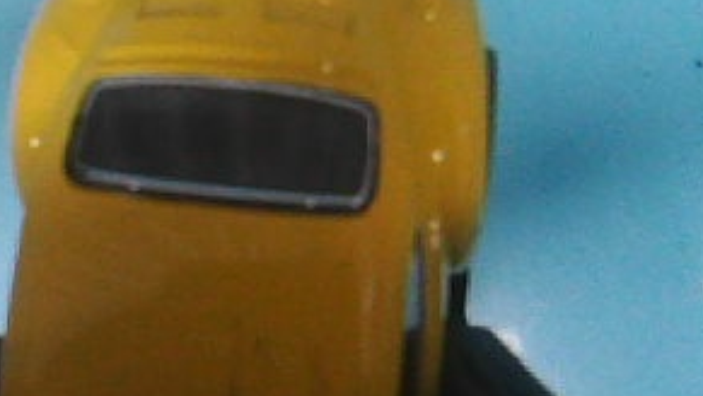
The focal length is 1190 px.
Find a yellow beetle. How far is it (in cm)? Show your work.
Position in the image: (252, 95)
Opposite edges: (10, 307), (440, 330)
Span in pixels = sqrt((440 - 10)^2 + (330 - 307)^2) = 431 px
True span: about 3.7 cm
Depth = focal length * true span / span in pixels = 1190 * 3.7 / 431 = 10.2 cm
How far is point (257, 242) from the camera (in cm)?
9.4
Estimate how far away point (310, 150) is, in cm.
9.8
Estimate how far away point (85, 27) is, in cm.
10.8
